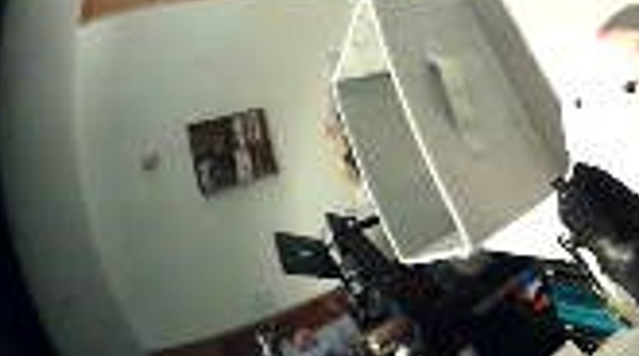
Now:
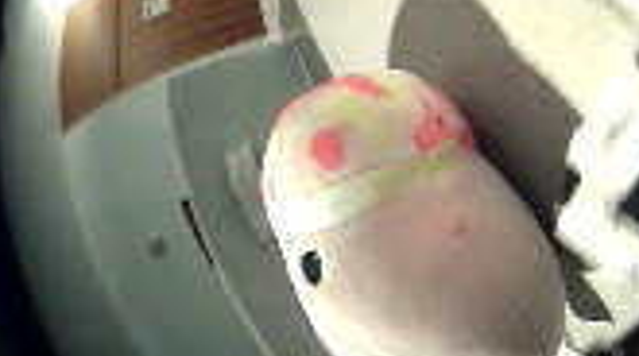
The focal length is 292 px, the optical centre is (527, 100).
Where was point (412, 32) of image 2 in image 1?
[627, 21]
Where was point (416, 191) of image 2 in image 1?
out of view
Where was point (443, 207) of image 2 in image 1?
out of view
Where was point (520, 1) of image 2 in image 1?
out of view
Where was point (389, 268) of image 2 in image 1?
out of view
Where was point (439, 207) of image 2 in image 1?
out of view
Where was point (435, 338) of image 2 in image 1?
out of view
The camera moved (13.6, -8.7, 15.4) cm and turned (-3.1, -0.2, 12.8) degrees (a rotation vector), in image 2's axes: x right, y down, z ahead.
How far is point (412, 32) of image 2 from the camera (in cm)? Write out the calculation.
In image 1: (627, 21)
Lens distortion: small
With the camera's turn undone = (627, 21) rotated by (3.1, 0.2, -12.8) degrees = (608, -17)
Disparity in x = 608 - 412 = 196 px
Pixels from centre = 608 - 527 = 81 px
Depth = (focal length * move right - pixels from centre * move ahead) / disparity = (292 * 13.6 - 81 * 15.4) / 196 = (3971.2 - 1247.4) / 196 = 2723.8 / 196 = 13.9 cm
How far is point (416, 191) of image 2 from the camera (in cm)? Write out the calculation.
In image 1: out of view, so can't triangulate
Estimated depth ≈ 7.5 cm
